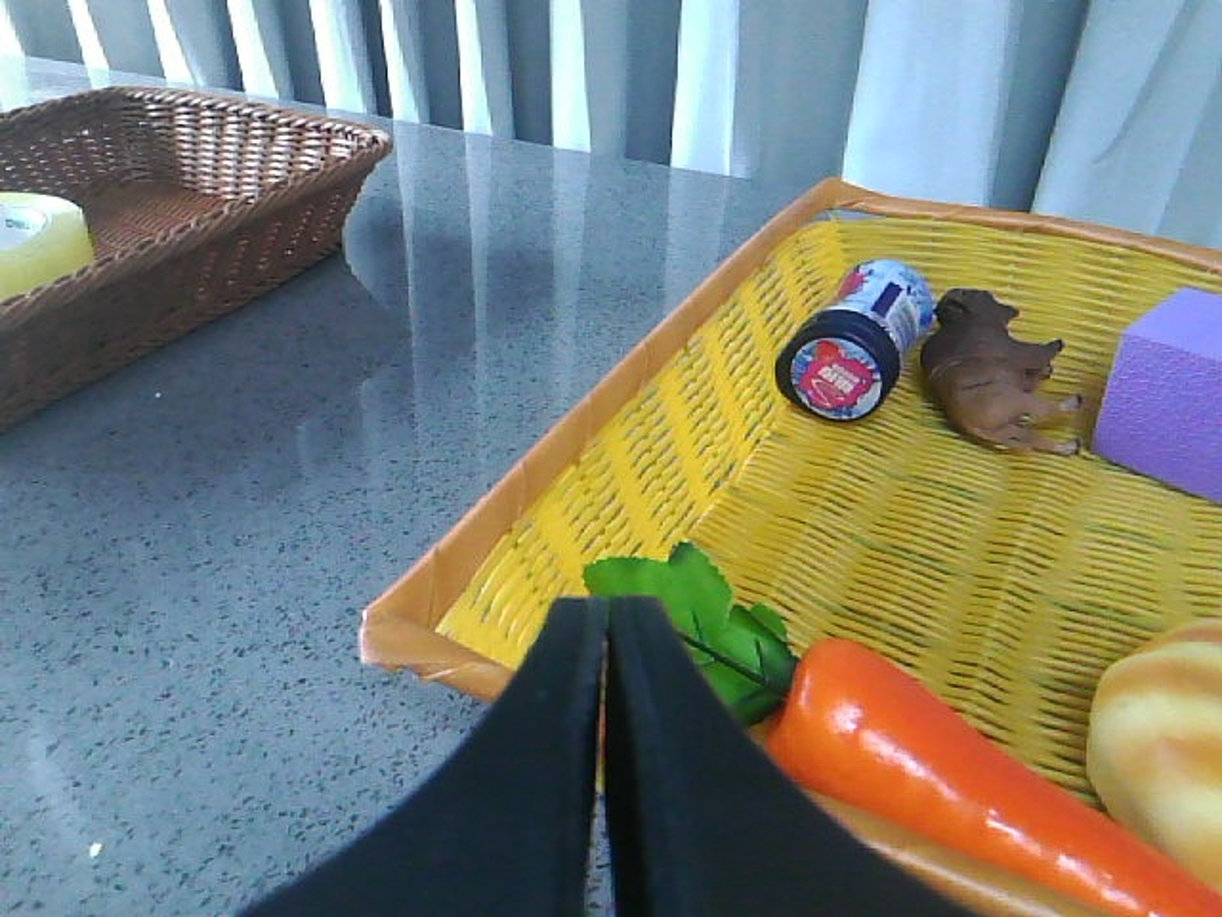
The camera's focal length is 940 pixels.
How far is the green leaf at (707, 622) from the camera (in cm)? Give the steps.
True size ~ 5.7 cm
Edges: (632, 558), (786, 690)
Apparent size = sqrt((786 - 632)**2 + (690 - 558)**2) = 203 px
Distance = focal length * true size / apparent size = 940 * 5.7 / 203 = 26.4 cm
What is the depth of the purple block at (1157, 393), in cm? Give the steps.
True size ~ 6.8 cm
Edges: (1157, 308), (1157, 476)
Apparent size = 476 - 308 = 168 px
Distance = focal length * true size / apparent size = 940 * 6.8 / 168 = 38.0 cm
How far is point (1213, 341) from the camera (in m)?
0.362
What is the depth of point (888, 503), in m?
0.375
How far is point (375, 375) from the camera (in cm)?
46.5
